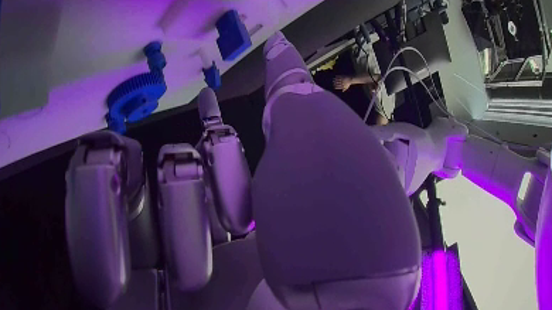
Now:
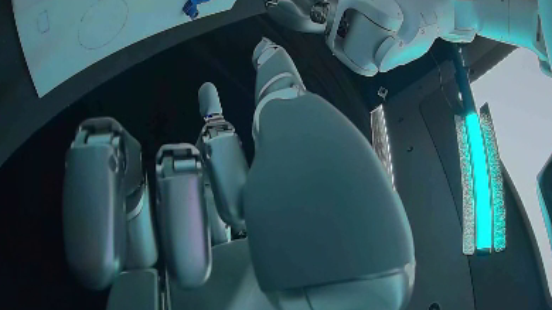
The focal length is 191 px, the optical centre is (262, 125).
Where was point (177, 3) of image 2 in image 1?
[94, 114]
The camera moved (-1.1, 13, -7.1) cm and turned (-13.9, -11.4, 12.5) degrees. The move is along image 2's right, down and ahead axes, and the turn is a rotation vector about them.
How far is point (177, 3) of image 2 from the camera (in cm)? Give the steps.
Match in image 1: (94, 114)
Lens distortion: too large to triangulate
Depth: about 24.5 cm
